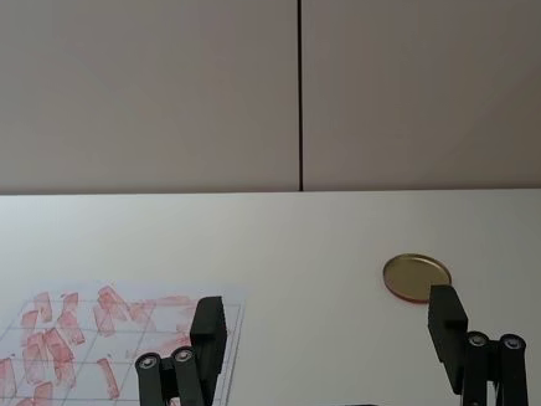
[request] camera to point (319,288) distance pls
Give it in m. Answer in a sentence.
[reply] In camera coordinates, point (319,288) has a depth of 0.460 meters.
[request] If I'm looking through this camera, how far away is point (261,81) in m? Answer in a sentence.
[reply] The distance between the lens and point (261,81) is 0.538 meters.
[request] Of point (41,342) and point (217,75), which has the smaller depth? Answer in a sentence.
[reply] Comparing point (41,342) and point (217,75), the smaller distance from the camera belongs to point (41,342).
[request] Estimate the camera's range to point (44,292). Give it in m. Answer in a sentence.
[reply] The z-distance from the camera to point (44,292) is 0.471 meters.
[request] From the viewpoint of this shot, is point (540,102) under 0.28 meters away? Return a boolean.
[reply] False
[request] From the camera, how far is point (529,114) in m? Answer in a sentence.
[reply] Along the camera's viewing axis, point (529,114) is 0.533 meters out.
